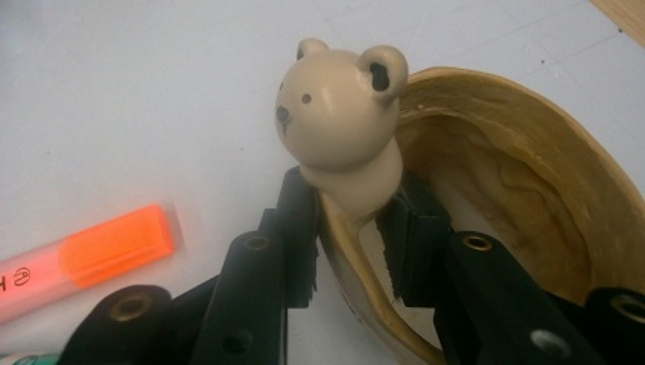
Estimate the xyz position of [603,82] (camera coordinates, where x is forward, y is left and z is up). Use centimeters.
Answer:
(18.1, -15.6, 5.6)

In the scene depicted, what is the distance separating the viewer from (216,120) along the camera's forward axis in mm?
178

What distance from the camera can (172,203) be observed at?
0.161m

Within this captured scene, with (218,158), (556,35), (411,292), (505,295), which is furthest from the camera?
(556,35)

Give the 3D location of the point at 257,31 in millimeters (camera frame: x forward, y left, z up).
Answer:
(200, 38, 93)

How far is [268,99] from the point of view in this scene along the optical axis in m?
0.182

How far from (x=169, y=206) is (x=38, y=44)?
14.3 cm

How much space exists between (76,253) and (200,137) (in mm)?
75

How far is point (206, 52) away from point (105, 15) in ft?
0.247

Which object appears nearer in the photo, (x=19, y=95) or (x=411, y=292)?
(x=411, y=292)

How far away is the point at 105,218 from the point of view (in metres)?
0.159

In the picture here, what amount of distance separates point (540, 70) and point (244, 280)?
0.203 metres

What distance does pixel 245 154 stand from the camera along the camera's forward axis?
170mm

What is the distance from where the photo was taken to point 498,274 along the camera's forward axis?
62 mm

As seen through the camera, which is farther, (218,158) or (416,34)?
(416,34)

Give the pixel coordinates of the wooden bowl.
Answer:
(525,198)

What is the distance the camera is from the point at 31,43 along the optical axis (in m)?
0.201

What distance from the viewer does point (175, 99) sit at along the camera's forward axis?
0.183 metres
